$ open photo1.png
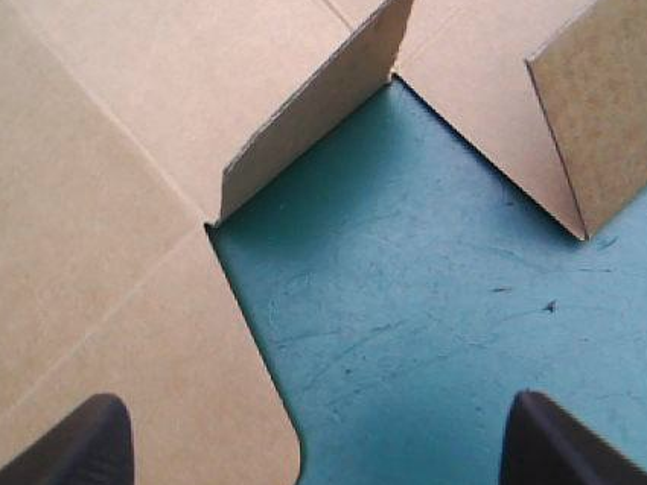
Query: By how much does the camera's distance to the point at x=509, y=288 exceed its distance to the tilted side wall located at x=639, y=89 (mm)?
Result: About 40 millimetres.
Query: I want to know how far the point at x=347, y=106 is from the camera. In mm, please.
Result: About 300 millimetres.
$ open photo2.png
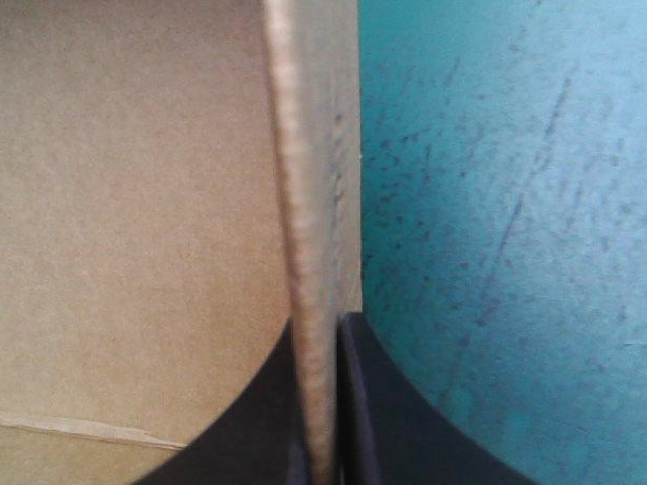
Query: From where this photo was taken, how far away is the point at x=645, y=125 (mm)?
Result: About 208 millimetres.
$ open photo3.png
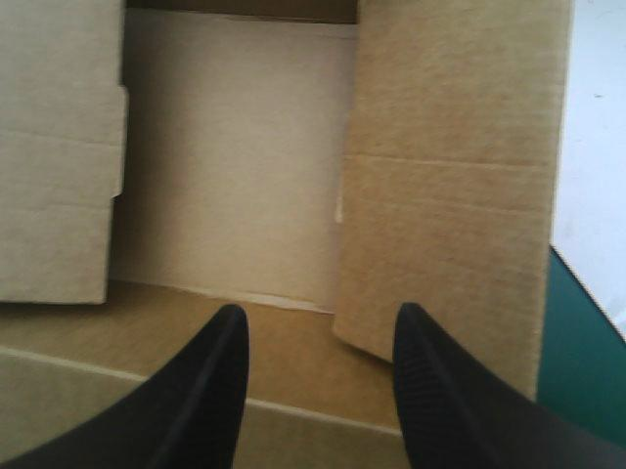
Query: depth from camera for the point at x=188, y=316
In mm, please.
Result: About 273 millimetres.
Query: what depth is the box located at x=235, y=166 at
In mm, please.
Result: About 310 millimetres.
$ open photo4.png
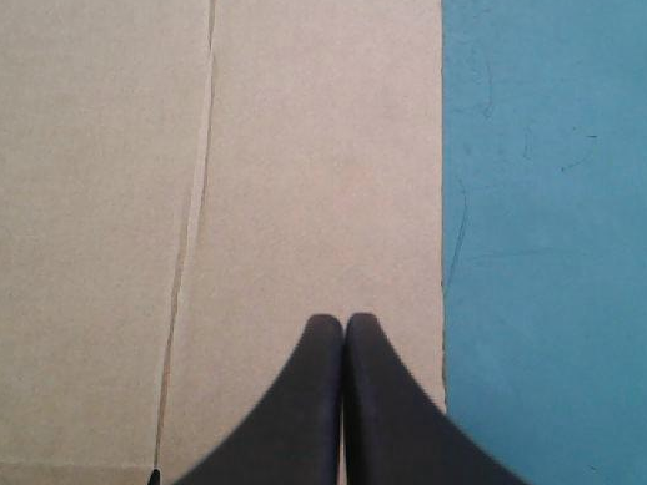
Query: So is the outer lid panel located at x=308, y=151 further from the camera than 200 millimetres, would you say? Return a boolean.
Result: True
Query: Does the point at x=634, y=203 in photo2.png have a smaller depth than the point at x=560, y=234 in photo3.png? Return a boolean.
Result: True
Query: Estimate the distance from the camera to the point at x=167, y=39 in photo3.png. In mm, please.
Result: About 319 millimetres.
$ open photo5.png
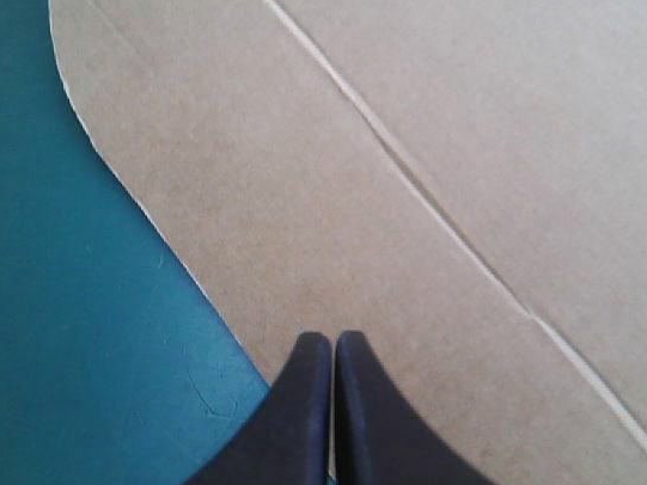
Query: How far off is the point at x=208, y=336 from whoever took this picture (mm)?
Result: About 243 millimetres.
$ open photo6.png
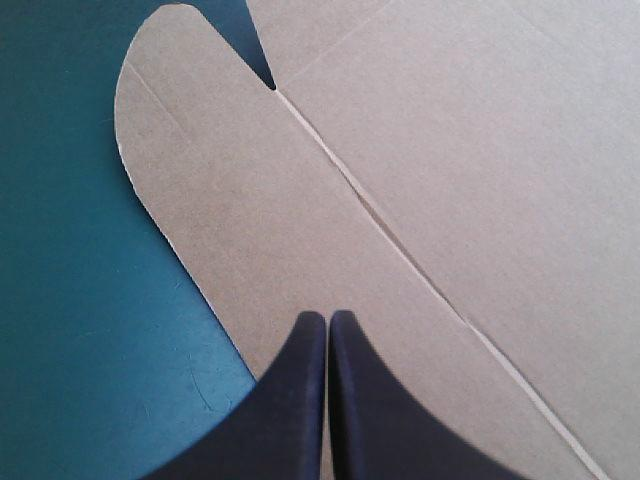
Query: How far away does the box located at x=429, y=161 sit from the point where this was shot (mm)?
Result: About 272 millimetres.
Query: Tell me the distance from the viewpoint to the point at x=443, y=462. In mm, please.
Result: About 62 millimetres.
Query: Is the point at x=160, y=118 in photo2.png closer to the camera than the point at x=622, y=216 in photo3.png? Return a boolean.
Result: True
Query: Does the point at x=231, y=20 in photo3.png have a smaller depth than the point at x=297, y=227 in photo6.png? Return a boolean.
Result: False
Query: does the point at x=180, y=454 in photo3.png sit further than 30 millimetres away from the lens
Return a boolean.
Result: True
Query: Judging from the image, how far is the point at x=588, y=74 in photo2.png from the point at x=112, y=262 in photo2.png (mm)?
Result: About 204 millimetres.
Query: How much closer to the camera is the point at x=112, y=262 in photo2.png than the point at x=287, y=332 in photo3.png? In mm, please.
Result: 75 millimetres.
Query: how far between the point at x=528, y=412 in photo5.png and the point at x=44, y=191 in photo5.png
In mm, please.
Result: About 215 millimetres.
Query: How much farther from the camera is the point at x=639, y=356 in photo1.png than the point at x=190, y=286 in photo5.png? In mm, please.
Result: 37 millimetres.
